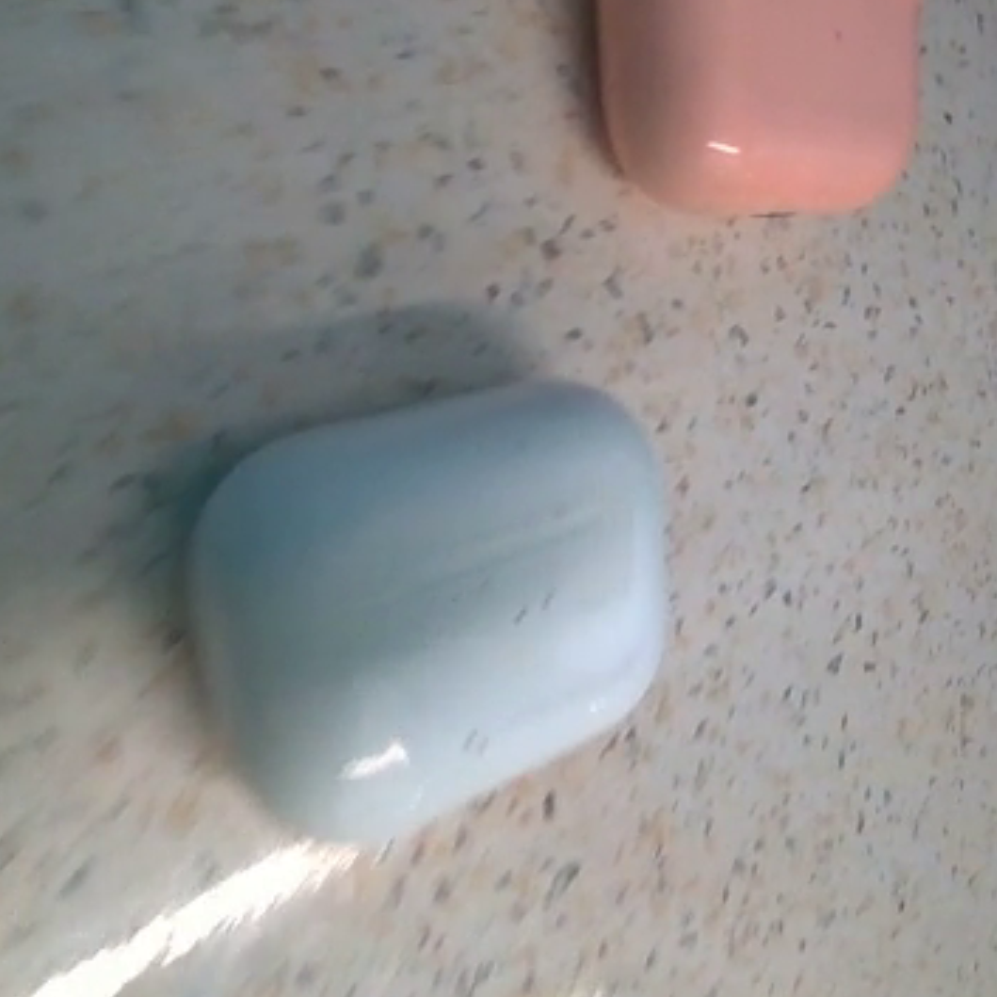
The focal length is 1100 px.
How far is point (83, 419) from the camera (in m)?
0.106
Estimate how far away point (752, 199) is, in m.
0.148
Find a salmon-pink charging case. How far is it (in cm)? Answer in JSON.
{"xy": [752, 32], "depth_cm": 13.7}
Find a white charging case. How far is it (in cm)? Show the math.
Pixel: (433, 605)
Endpoints: (392, 413), (478, 796)
Apparent size = √((478 − 392)² + (796 − 413)²) = 393 px
True size ≈ 4.3 cm
Depth = focal length × true size ÷ apparent size = 1100 × 4.3 ÷ 393 = 12.0 cm
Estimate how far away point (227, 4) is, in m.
0.113
